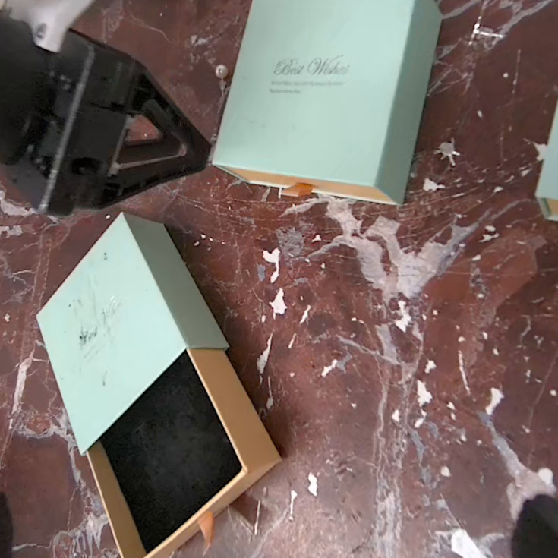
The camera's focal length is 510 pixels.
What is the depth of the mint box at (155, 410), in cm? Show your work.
Real size ~ 14.9 cm
Opposite edges: (84, 255), (204, 515)
Size in pixels = sqrt((204 - 84)**2 + (515 - 255)**2) = 286 px
Depth = focal length * real size / size in pixels = 510 * 14.9 / 286 = 26.6 cm
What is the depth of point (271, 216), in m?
0.283
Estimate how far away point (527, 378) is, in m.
0.203
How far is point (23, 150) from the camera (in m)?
0.214
